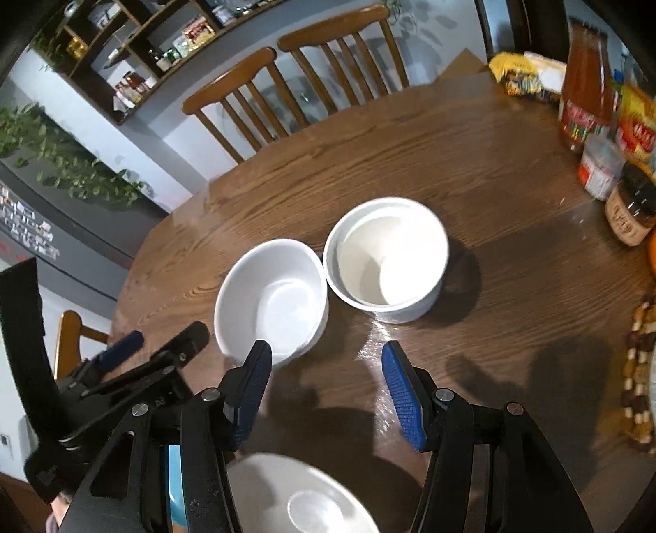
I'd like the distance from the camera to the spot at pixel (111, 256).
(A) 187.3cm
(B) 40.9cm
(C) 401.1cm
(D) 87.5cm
(D)
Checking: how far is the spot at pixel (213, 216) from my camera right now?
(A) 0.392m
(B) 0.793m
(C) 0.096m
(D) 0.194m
(A)
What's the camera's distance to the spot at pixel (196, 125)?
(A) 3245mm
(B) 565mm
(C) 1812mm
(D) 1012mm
(D)
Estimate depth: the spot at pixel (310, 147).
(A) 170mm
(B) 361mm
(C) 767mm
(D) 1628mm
(B)
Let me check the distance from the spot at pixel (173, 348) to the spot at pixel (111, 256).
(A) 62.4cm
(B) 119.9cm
(B)
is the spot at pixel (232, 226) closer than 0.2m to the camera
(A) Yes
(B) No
(B)
